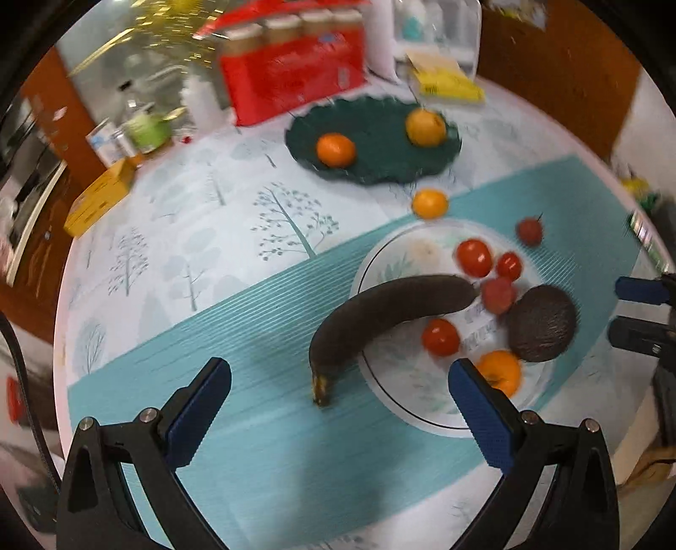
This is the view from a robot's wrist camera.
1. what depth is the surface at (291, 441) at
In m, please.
about 0.168 m
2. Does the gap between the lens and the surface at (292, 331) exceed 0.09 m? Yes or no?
yes
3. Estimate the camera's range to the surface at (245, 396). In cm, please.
about 18.7 cm
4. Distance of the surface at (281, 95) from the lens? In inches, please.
about 14.0 in
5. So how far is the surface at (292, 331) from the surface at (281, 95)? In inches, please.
about 15.8 in
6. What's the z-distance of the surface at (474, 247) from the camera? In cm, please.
about 19.8 cm
